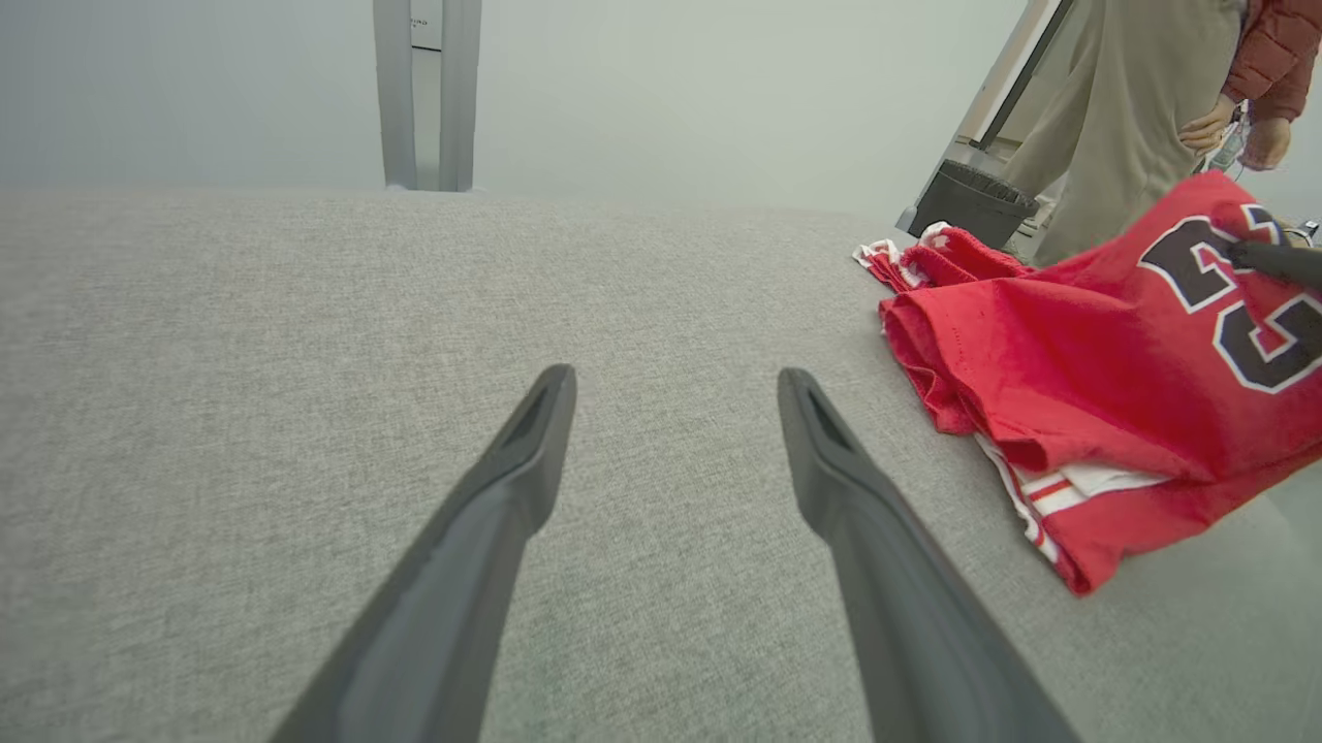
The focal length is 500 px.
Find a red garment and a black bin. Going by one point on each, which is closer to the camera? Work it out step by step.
Red garment: at (1127, 362), depth ≈ 23.3 cm
Black bin: at (971, 199), depth ≈ 107.8 cm
Comparison: 23.3 < 107.8
Closer: red garment
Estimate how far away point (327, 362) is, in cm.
18.0
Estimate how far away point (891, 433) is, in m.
0.240
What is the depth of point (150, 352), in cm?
16.4
